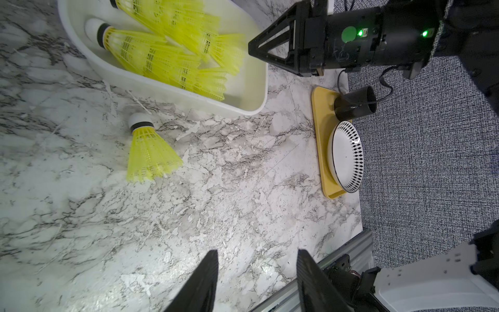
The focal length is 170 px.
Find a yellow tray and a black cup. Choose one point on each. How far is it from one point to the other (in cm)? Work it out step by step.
Yellow tray: at (326, 121), depth ≈ 52.9 cm
Black cup: at (352, 107), depth ≈ 52.4 cm
Gap across the image ≈ 8.6 cm
Depth gap = 52.9 - 52.4 = 0.5 cm
Straight-line distance = √(gap across the image² + depth gap²) = √(8.6² + 0.5²) = 8.6 cm
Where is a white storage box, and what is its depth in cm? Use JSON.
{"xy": [245, 100], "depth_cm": 33.2}
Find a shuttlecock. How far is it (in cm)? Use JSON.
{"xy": [153, 160], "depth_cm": 21.3}
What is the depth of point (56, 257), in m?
0.181
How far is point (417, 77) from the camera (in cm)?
56.6
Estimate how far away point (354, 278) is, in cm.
42.2
